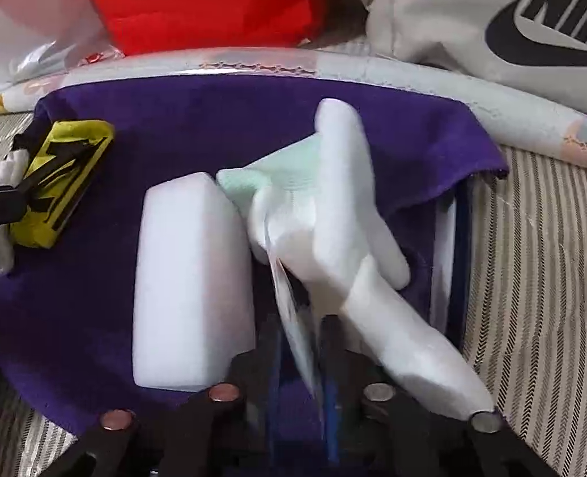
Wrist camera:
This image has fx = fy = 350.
1. Along the viewing direction, how far away is pixel (470, 216), in cm? Number only.
14.3
2. how far away is pixel (226, 390) from the camera in this shot
Report lengths in cm. Number only.
7.8
3. Tell me the distance between the camera and pixel (292, 188). Report lengths in cm. Number only.
13.9
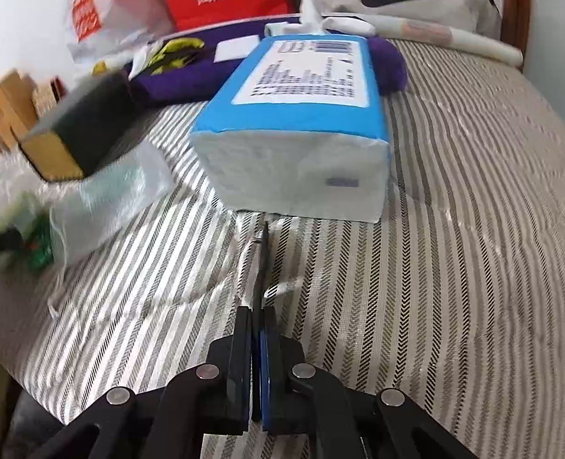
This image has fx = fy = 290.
4. Along the viewing direction, how far away is pixel (288, 67), in cm? Number only.
14.8
5. how far away is pixel (110, 34) from the camera in this shot
Report lengths in cm. Number only.
39.1
6. Tell me the distance between the camera and pixel (244, 399). Report lengths in cm. Number only.
7.1
